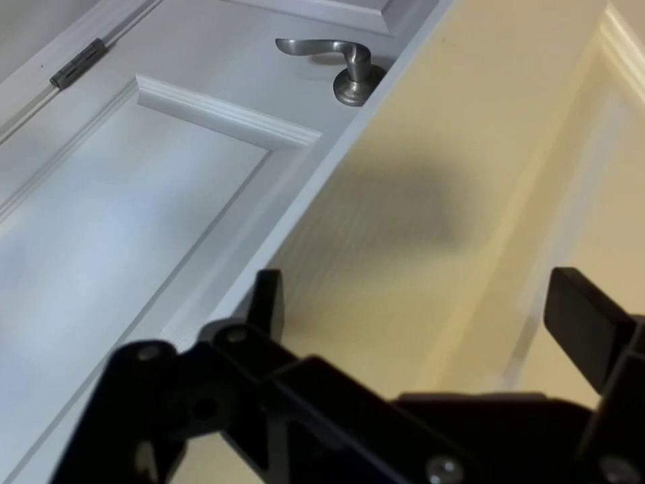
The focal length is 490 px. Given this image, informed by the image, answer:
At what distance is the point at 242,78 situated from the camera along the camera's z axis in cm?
64.4

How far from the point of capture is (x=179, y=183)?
56.3cm

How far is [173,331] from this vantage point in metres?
0.453

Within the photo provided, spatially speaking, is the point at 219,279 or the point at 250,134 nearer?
the point at 219,279

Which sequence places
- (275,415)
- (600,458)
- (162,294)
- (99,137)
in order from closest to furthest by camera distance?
(600,458) < (275,415) < (162,294) < (99,137)

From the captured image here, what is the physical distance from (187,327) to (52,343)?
5.23 inches

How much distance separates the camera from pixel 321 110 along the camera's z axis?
58.6cm

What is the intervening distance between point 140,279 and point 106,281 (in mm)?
36

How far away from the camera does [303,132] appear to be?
1.876ft

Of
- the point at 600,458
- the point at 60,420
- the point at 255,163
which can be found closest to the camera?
the point at 600,458

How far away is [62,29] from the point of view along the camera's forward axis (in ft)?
2.505

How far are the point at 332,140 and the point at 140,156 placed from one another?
0.235m

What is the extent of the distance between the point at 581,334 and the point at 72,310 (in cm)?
47.2

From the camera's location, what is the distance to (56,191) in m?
0.586

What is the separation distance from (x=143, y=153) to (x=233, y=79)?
0.500 ft

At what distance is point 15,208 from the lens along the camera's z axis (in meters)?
0.579

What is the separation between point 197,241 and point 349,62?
0.872ft

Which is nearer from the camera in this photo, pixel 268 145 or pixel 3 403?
pixel 3 403

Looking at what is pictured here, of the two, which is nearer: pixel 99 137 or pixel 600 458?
pixel 600 458

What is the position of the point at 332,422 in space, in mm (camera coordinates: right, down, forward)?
(2, 30, 82)

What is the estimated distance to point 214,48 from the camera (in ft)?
2.263

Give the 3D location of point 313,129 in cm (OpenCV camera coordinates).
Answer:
(-1.0, -13.1, 57.1)

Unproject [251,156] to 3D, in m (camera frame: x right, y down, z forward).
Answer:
(-0.082, -0.098, 0.569)
